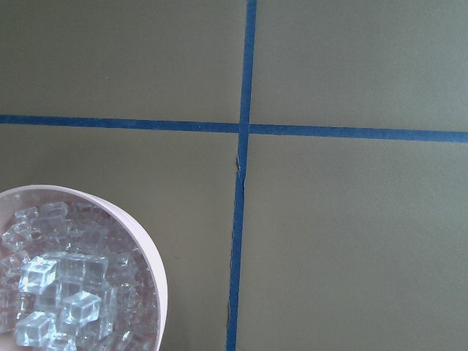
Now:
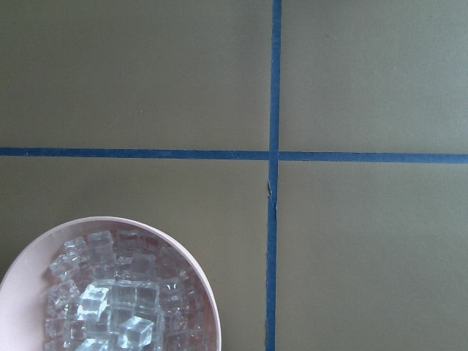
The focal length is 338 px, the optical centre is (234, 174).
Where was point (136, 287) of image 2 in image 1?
[85, 261]
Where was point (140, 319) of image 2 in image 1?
[87, 295]
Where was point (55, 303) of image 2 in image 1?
[7, 273]
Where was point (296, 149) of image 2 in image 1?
[268, 122]
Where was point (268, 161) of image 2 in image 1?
[237, 134]
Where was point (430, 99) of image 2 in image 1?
[419, 69]
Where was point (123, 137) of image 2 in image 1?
[87, 105]
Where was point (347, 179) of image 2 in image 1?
[322, 156]
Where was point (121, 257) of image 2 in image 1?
[75, 230]
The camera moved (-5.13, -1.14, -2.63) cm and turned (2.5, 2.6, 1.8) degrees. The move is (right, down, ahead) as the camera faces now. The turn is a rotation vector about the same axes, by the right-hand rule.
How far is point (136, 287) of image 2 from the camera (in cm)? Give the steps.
Match in image 1: (85, 261)
Lens distortion: small
With the camera's turn undone = (85, 261) rotated by (-2.5, -2.6, -1.8) degrees = (67, 284)
Parallax in x = 67 - 136 = -69 px
Pixels from centre = 67 - 234 = -167 px
Depth = (focal length × move right - pixels from centre × move ahead) / parallax = (338 × (-5.13) - (-167) × (-2.63)) / (-69) = (-1733.94 - 439.21) / (-69) = -2173.15 / (-69) = 31.5 cm
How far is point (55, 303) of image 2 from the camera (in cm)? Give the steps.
Match in image 1: (7, 273)
Lens distortion: small
With the camera's turn undone = (7, 273) rotated by (-2.5, -2.6, -1.8) degrees = (-16, 300)
Parallax in x = -16 - 55 = -71 px
Pixels from centre = -16 - 234 = -250 px
Depth = (focal length × move right - pixels from centre × move ahead) / parallax = (338 × (-5.13) - (-250) × (-2.63)) / (-71) = (-1733.94 - 657.5) / (-71) = -2391.44 / (-71) = 33.7 cm
